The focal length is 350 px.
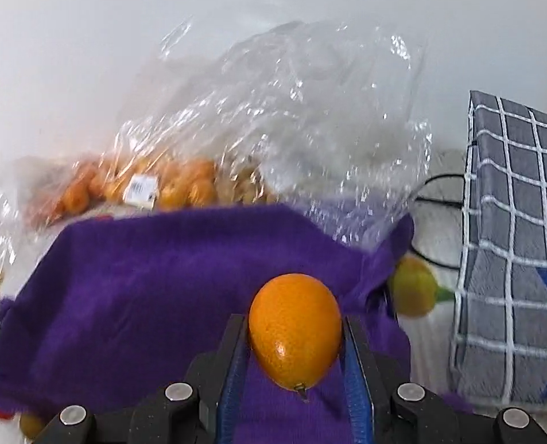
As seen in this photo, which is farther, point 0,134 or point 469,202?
point 0,134

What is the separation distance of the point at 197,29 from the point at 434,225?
0.36 metres

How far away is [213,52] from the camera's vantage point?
0.40 metres

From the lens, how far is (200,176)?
411 mm

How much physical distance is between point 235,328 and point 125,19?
0.45m

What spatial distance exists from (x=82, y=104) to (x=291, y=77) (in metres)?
0.34

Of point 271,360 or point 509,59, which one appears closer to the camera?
point 271,360

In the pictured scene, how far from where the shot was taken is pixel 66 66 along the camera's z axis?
42.5cm

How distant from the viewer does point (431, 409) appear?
2.52 inches

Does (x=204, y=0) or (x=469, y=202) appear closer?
(x=469, y=202)

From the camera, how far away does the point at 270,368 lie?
0.326ft

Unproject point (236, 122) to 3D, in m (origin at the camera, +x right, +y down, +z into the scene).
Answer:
(-0.044, -0.115, 0.398)

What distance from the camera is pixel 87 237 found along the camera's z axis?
1.148 ft

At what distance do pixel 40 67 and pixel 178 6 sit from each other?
250 mm

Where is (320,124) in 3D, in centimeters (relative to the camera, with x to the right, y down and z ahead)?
(4.4, -9.3, 32.7)

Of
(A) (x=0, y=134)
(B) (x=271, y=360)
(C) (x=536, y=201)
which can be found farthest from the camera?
(A) (x=0, y=134)

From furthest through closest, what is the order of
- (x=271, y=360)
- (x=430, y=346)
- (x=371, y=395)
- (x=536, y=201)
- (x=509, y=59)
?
(x=509, y=59), (x=536, y=201), (x=430, y=346), (x=271, y=360), (x=371, y=395)

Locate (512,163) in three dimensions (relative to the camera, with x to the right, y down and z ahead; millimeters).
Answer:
(223, -57, 276)

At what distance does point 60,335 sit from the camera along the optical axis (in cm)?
27.3

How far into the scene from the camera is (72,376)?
9.30 inches

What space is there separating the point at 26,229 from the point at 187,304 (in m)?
0.28

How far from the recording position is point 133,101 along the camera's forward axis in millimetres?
439

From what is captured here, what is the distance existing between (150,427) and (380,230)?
22.7 cm
